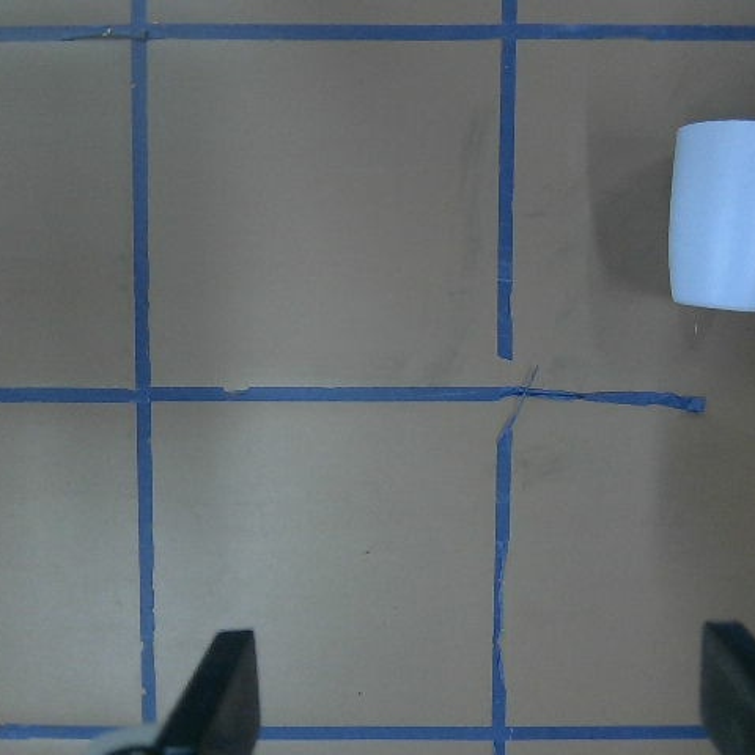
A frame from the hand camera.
Operator check: the cup at 740,172 left or right of TCP?
Answer: I'd say right.
Project the fingertip-to-cup at 740,172 vector onto the approach axis: how long is it, in inches?
Answer: About 11.3 inches along the axis.
Estimate the vertical offset, in the gripper's frame, from the end-effector axis to the cup at 740,172. Measure in inches.
Answer: 5.8 inches up.
